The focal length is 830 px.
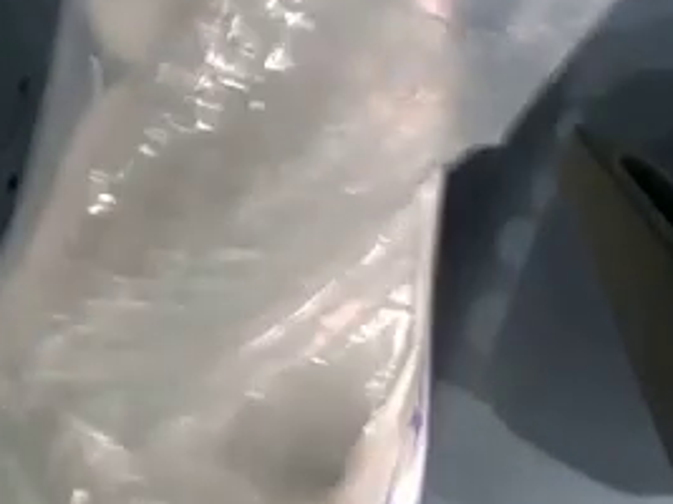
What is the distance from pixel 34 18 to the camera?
0.263 m

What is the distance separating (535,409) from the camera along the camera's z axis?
275 mm

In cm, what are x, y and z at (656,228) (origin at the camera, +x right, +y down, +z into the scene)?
(3.7, -0.3, 10.7)

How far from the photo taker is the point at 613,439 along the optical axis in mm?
270

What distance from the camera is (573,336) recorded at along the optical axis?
0.284m

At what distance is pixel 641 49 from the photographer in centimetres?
32.8

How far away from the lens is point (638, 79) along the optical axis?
1.058ft

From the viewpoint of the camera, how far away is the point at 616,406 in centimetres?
27.4

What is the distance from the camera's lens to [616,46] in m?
0.330

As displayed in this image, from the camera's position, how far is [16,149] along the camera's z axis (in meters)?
0.274
